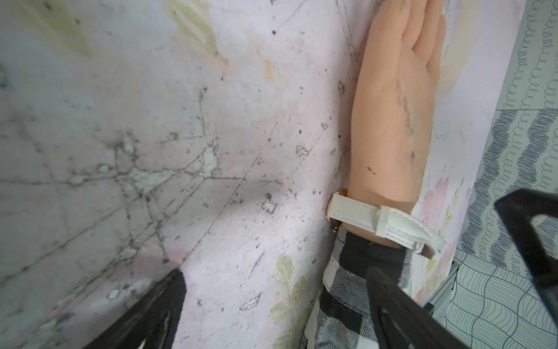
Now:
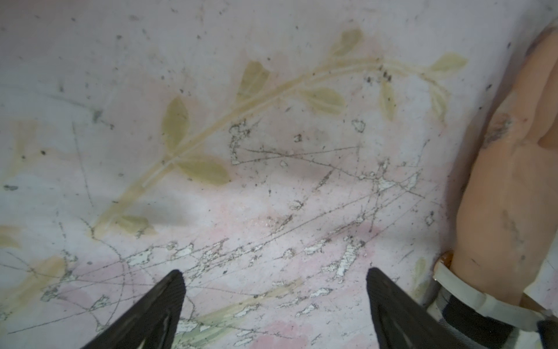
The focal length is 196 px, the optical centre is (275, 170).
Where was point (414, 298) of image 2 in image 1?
[295, 304]
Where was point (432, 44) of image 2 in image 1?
out of view
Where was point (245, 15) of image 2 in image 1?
out of view
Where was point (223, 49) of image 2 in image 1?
out of view
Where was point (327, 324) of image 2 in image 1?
out of view
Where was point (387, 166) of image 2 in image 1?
[126, 148]
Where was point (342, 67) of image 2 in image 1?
out of view
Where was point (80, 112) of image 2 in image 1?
out of view
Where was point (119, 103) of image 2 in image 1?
out of view
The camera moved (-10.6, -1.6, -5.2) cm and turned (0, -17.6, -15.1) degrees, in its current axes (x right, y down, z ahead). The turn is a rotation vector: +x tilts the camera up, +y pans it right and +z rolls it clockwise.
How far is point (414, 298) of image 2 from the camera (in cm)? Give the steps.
In image 1: (295, 304)
Lens distortion: small, but non-square pixels can throw off triangulation
Estimated depth ≈ 19.7 cm
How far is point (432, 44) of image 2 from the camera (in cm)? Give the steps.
In image 1: out of view, so can't triangulate
Estimated depth ≈ 11.7 cm
